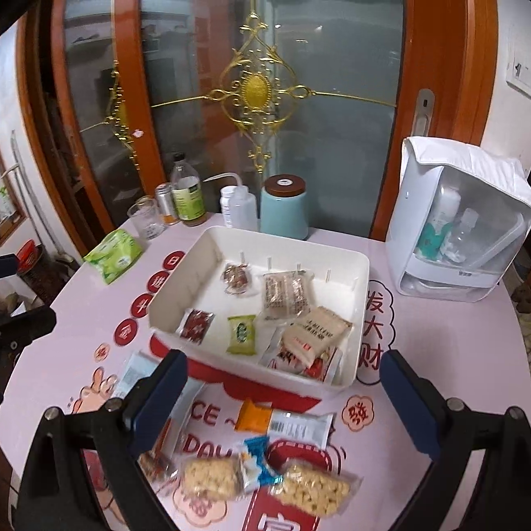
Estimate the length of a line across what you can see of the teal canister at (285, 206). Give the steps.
Real span ≈ 9.8 cm
Opposite edges: (260, 206), (306, 206)
Span in pixels = 306 − 260 = 46 px
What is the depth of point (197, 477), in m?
0.233
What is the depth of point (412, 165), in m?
0.347
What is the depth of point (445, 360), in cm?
36.4
